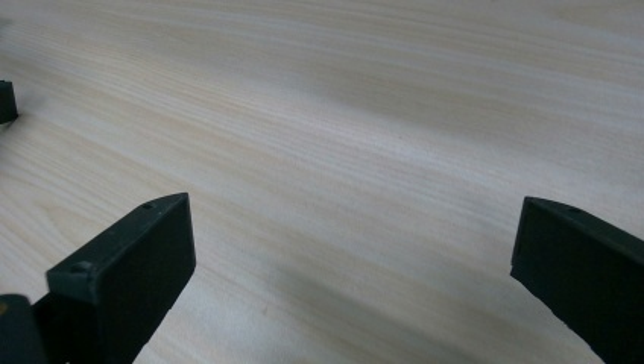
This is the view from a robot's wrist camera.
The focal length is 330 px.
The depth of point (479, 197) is 12.4 cm.
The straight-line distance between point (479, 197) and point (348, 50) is 9.3 cm.
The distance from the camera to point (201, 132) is 16.2 cm.
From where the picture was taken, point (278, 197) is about 14.0 cm away.
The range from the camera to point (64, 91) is 19.4 cm.
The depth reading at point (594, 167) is 12.0 cm.
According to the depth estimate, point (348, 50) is 16.3 cm from the camera.
